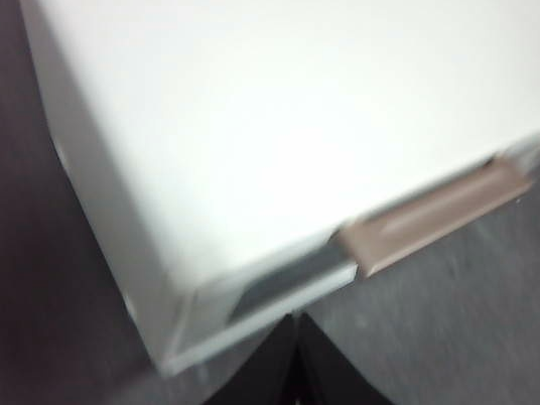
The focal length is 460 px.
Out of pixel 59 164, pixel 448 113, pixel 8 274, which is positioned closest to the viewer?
pixel 448 113

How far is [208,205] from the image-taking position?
0.202 meters

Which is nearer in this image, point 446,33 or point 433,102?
point 433,102

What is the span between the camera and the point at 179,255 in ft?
0.616

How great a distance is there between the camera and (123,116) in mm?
216

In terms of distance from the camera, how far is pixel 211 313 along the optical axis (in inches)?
9.68

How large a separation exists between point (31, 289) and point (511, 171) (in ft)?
1.170

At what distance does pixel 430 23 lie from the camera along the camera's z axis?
311 mm

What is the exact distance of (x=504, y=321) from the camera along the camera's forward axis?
1.475ft

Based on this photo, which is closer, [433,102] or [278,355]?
[278,355]

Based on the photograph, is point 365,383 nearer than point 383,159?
Yes

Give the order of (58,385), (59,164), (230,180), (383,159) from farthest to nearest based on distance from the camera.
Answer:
(59,164)
(58,385)
(383,159)
(230,180)

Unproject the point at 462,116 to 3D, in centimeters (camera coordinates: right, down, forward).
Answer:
(11.6, -5.2, 27.1)

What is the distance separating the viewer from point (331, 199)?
21.9cm

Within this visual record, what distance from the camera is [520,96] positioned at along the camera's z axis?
29.4 centimetres

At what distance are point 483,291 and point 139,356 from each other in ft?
1.113

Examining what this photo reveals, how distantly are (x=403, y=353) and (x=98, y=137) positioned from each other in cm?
32.4

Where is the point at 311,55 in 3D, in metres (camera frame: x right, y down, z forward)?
(0.024, -0.085, 0.266)

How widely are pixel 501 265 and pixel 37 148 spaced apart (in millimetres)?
480

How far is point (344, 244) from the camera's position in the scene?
227mm

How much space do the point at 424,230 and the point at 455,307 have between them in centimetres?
24.9

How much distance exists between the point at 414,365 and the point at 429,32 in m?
0.281

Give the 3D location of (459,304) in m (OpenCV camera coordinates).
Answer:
(0.191, 0.103, 0.448)
